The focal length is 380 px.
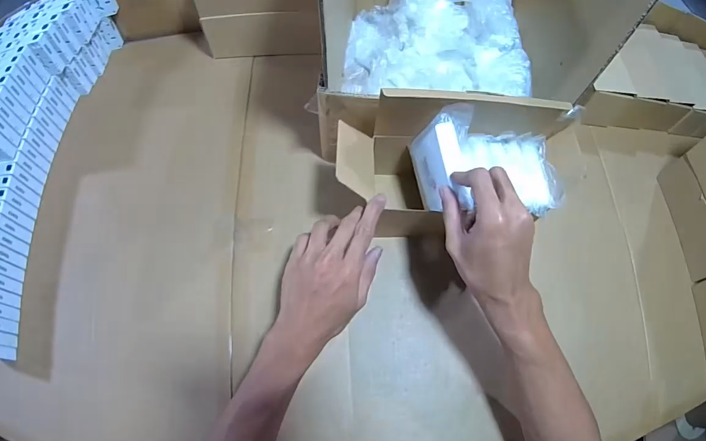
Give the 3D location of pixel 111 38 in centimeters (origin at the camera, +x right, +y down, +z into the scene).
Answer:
(-48.6, -35.4, 57.4)

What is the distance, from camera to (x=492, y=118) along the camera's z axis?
39.6cm

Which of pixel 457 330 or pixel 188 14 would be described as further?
pixel 188 14

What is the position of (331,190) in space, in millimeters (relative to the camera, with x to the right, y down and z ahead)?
(-29, -40, 508)

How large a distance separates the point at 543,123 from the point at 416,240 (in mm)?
218

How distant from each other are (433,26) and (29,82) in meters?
0.671

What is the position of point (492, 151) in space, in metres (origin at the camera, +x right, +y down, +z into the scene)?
(0.170, -0.083, 0.433)

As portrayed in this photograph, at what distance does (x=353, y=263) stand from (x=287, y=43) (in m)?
0.396

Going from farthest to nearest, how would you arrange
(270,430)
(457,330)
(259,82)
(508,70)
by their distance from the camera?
(259,82) → (508,70) → (457,330) → (270,430)

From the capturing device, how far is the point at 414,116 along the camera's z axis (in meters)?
0.450

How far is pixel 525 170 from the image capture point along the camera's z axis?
16.87 inches

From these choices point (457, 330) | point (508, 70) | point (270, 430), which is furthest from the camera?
point (508, 70)

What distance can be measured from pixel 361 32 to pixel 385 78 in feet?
0.409

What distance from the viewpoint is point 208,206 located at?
48.8 cm

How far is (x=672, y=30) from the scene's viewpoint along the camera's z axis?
20.97 inches

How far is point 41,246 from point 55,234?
3.5 cm

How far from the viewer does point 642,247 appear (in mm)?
486

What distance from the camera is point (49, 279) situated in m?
0.440

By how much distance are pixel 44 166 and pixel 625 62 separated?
1.023m

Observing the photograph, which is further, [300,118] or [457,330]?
[300,118]

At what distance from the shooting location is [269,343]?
1.171 feet

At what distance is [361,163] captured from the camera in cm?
39.9

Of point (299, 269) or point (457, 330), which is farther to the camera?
point (457, 330)
